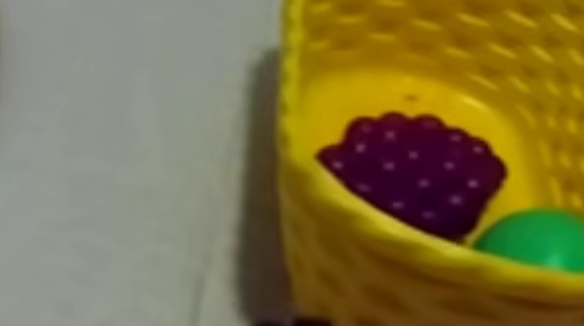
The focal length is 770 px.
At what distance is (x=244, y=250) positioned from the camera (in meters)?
0.321

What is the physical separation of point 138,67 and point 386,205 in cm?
15.5

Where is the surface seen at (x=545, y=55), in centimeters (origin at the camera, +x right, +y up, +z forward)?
(13.4, 5.7, 38.7)

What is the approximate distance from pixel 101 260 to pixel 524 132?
22.8 centimetres

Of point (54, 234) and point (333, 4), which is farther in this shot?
point (333, 4)

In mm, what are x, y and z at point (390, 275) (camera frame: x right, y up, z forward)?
(29, -34, 225)

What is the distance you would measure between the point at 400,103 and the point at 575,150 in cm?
9.5

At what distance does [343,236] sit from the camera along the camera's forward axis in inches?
8.80

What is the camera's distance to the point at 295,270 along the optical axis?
0.887 feet

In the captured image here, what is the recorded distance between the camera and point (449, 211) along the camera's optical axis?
30.9 cm

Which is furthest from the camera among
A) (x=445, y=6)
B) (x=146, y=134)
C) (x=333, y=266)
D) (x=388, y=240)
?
(x=445, y=6)

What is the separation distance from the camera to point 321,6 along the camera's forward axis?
1.230 feet

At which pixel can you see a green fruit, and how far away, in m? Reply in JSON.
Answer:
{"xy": [545, 240], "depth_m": 0.291}

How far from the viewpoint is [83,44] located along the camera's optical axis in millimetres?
389

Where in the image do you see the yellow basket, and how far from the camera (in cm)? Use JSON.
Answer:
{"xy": [506, 321], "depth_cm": 23.0}

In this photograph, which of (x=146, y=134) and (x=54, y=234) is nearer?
(x=54, y=234)

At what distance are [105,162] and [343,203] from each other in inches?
6.25

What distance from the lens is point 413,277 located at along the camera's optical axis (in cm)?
22.0

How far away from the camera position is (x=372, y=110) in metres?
0.392
